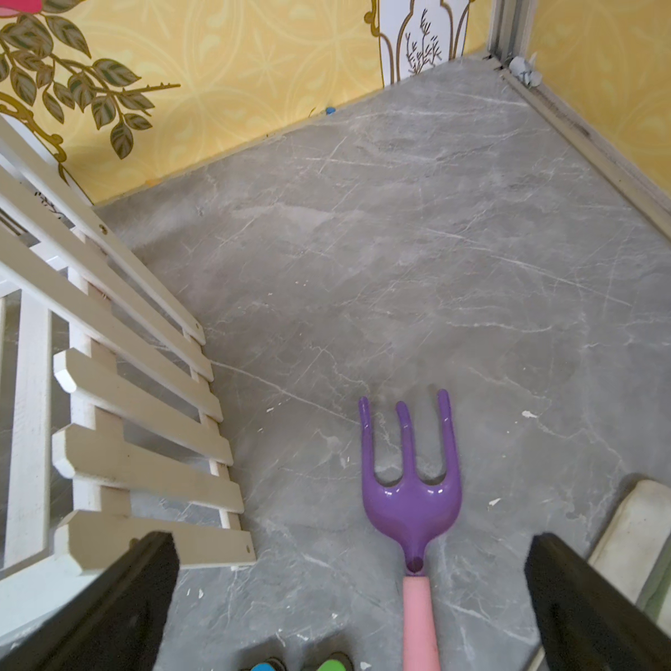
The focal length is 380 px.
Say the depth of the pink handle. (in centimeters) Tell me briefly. Around 23cm.
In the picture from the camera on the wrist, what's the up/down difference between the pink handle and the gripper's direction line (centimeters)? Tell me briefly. Around 16cm down, I think.
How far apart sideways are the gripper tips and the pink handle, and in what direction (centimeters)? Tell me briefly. Close to 4cm right.
